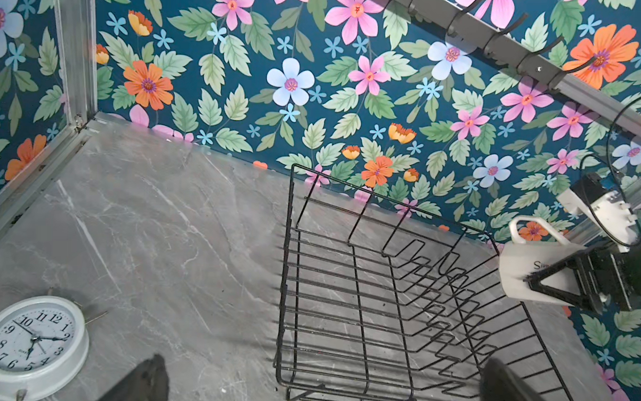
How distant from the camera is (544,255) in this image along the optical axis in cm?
43.3

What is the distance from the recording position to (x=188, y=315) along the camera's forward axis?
436 millimetres

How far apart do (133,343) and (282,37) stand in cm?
48.1

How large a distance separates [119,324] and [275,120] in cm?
41.7

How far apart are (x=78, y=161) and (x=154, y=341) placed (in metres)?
0.314

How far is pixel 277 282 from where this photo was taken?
0.524 meters

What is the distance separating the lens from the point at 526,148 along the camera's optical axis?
2.320 ft

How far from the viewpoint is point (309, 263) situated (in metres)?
0.575

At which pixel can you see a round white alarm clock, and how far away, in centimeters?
(31, 347), 31.8 centimeters

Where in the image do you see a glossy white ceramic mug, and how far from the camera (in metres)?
(524, 258), 0.449 metres

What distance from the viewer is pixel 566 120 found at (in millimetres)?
662

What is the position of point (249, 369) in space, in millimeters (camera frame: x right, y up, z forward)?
(-93, -205, 423)

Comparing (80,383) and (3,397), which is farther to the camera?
(80,383)

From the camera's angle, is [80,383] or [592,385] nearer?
[80,383]

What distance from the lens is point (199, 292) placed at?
0.462 metres

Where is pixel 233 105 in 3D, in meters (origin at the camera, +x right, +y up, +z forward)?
(-0.172, 0.175, 0.631)

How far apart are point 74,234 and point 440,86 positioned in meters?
0.644

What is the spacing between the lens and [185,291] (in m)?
0.456

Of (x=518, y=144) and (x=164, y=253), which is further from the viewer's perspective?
(x=518, y=144)
